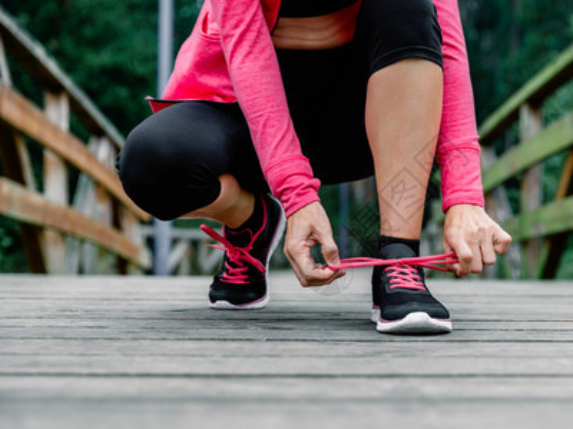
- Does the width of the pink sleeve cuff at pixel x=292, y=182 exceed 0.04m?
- yes
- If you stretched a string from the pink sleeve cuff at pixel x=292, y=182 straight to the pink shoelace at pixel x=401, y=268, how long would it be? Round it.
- 0.2m
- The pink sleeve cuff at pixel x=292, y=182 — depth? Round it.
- 1.6m
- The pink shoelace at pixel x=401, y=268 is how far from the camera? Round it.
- 1.6m
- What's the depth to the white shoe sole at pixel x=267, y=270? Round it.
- 1.9m
